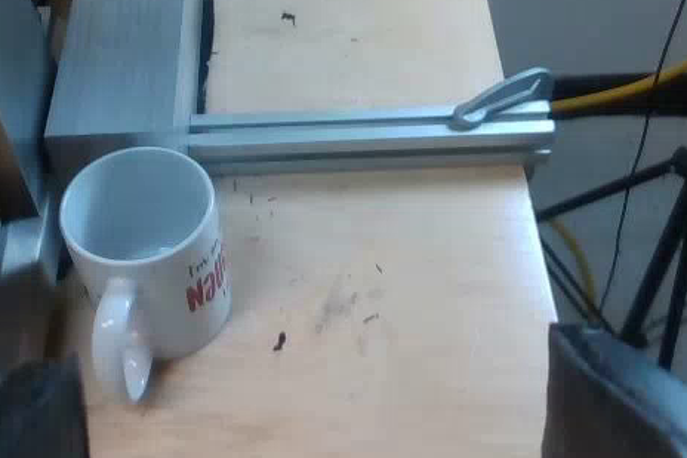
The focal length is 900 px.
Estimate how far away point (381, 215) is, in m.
0.587
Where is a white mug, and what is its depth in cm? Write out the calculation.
Position in the image: (139, 224)
Edges: (124, 151), (172, 358)
Size in pixels = sqrt((172 - 124)^2 + (358 - 151)^2) = 212 px
Physical size: about 12.1 cm
Distance from the camera = focal length * physical size / size in pixels = 900 * 12.1 / 212 = 51.4 cm
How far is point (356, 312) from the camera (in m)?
0.540
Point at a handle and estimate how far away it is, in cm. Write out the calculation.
Position in the image: (120, 340)
Edges: (122, 279), (122, 399)
Size in pixels = 399 - 279 = 120 px
Physical size: about 6.4 cm
Distance from the camera = focal length * physical size / size in pixels = 900 * 6.4 / 120 = 48.0 cm
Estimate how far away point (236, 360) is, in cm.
52.2
